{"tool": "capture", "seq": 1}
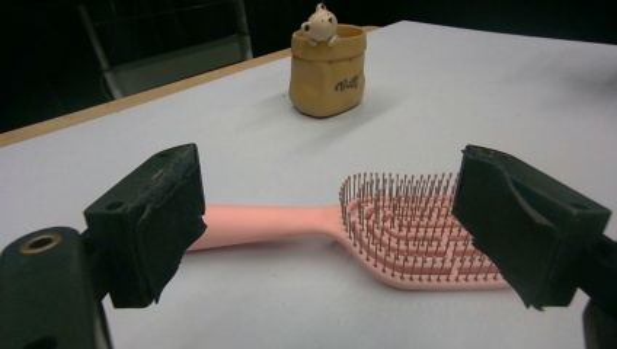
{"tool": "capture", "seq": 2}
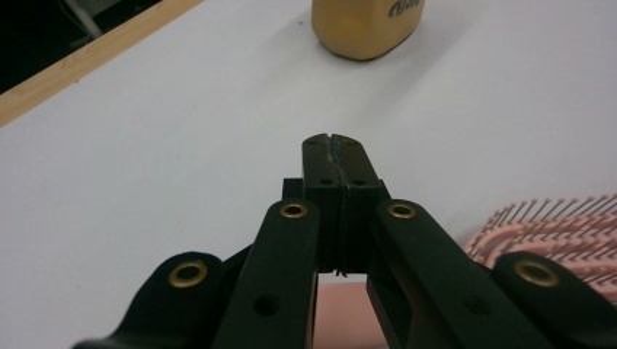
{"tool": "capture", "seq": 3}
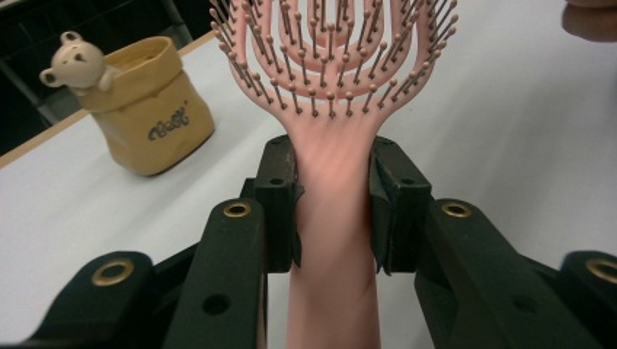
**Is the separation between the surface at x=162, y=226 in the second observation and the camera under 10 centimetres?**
No.

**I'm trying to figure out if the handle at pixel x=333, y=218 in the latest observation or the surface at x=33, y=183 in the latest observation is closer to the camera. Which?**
handle at pixel x=333, y=218 in the latest observation

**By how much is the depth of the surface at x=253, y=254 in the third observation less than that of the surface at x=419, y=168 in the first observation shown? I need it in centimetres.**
19.8

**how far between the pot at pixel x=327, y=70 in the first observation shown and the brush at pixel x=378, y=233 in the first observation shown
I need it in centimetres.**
18.7

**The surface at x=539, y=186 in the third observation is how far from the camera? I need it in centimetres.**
16.0

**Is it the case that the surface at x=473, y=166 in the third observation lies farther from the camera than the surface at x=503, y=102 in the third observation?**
No.

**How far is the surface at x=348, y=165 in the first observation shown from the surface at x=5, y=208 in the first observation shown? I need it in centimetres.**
27.0

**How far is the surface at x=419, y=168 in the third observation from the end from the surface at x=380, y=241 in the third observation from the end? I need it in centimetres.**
10.7

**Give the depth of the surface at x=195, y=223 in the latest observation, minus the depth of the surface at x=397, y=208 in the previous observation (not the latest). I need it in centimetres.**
12.3

